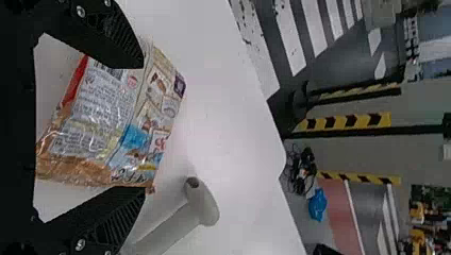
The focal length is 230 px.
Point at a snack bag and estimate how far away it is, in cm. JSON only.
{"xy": [100, 146], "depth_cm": 25.2}
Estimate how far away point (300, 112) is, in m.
2.378
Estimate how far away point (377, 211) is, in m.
5.045
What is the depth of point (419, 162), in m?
1.912
